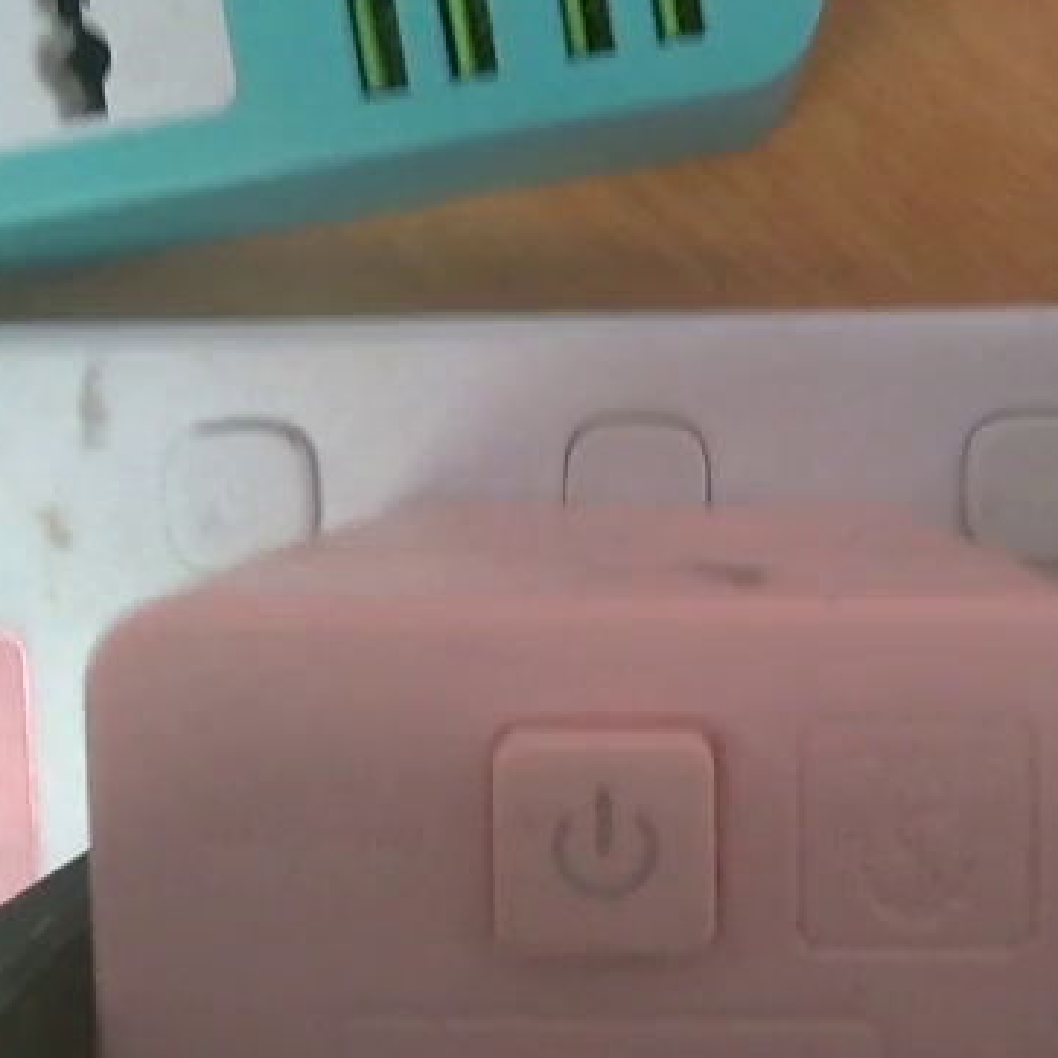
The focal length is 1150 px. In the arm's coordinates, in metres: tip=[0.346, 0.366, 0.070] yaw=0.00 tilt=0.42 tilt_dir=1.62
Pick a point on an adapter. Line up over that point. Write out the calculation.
Adapter: at (546, 840)
Where the gripper would land: (631, 875)
Offset right in the picture ≈ -0.004 m
Offset up in the picture ≈ 0.015 m
Picture right, in the arm's axes = (cos(yaw), sin(yaw)) = (cos(0.00), sin(0.00)) = (1.000, 0.000)
Picture up, in the arm's axes = (-sin(yaw), cos(yaw)) = (0.000, 1.000)
Move = offset right · picture right + offset up · picture up = -0.004 · (1.000, 0.000) + 0.015 · (0.000, 1.000) = (-0.004, 0.015) m
Target = tip + move = (0.346, 0.366) + (-0.004, 0.015) = (0.342, 0.381) m
Distance to move = √((-0.004)² + 0.015²) = 0.016 m
Already lined up (within 0.02 m)? 0.016 < 0.02, so yes
